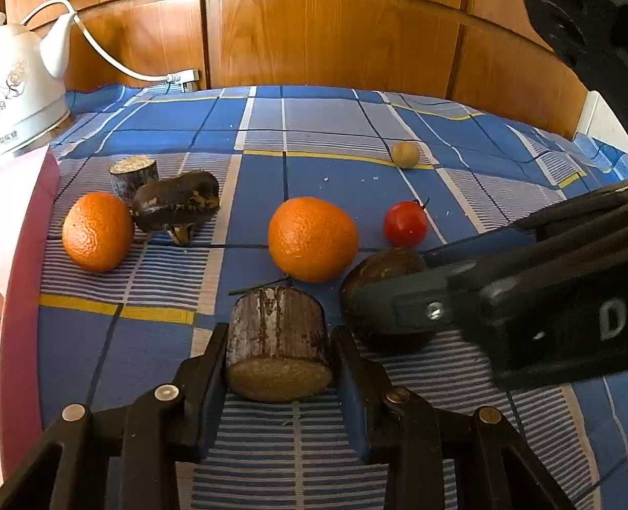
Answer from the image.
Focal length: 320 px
For this image, determine the depth of point column 281, row 474. -> About 8.4 cm.
Compute the depth of the small tan fruit located at column 405, row 153 in camera coordinates. -> About 24.2 cm.
am i right that the red tomato located at column 406, row 223 is further from camera than point column 377, row 293 -> Yes.
Estimate depth: the dark oblong fruit located at column 175, row 202. -> About 13.4 cm.
Between the red tomato located at column 406, row 223 and point column 397, row 237, what's the distance? -> About 0.9 cm.
Tell me the distance from the camera to point column 67, row 412. -> About 5.5 cm.
distance from camera to point column 499, row 40? -> About 37.6 cm.
